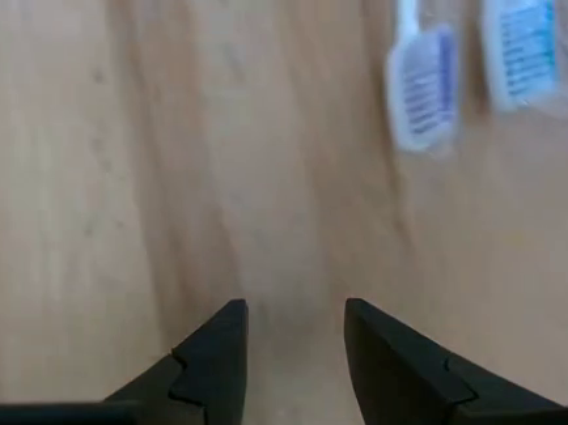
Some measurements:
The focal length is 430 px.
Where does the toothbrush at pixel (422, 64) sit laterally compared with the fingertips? 3.7 cm right
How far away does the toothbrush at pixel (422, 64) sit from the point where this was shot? 11.8 cm
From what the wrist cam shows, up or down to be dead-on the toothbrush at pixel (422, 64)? Up
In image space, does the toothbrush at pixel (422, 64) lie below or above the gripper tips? Above
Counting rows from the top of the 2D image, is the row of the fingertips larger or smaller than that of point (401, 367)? Smaller
